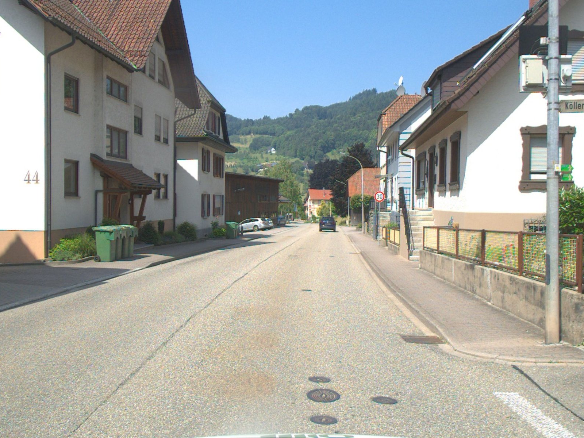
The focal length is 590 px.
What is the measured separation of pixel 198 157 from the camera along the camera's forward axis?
38977 mm

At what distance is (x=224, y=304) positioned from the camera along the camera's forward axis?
1030 cm

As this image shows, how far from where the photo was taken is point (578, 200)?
536 inches

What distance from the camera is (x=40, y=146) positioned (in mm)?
18663

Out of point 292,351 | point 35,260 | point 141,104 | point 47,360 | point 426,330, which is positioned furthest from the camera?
point 141,104

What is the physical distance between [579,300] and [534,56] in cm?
286

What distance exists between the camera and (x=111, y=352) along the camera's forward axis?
6632 millimetres

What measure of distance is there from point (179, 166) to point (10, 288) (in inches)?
1072

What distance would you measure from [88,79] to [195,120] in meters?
18.0

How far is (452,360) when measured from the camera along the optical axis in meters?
6.62

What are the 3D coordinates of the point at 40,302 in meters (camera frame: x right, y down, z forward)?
(-4.68, 1.47, 10.86)

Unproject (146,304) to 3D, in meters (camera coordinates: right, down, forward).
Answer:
(-2.56, 1.43, 10.30)

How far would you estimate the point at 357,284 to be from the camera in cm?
1433

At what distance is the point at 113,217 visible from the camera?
22533 mm

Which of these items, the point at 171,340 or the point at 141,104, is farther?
the point at 141,104

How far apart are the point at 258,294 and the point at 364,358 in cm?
541

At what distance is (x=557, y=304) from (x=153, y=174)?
2449 centimetres

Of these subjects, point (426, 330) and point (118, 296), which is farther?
point (118, 296)

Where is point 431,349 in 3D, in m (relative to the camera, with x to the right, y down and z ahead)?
(1.70, 1.51, 7.22)

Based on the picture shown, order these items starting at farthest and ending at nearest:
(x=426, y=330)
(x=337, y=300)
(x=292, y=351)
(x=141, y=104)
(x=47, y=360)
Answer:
(x=141, y=104), (x=337, y=300), (x=426, y=330), (x=292, y=351), (x=47, y=360)

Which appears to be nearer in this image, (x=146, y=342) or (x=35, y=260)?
(x=146, y=342)

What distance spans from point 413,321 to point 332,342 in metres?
2.32

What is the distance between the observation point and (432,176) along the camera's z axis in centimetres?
2341
